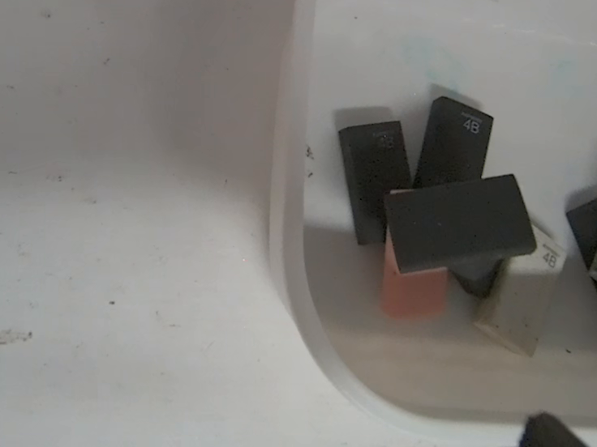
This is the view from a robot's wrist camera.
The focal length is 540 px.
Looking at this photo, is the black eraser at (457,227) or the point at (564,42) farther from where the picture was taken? The point at (564,42).
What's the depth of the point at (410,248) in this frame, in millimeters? 191 mm.
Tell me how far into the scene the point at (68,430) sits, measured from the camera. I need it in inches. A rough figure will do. 8 in.
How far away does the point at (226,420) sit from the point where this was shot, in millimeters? 209 mm.
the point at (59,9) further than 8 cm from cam Yes.
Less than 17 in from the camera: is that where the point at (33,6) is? Yes.
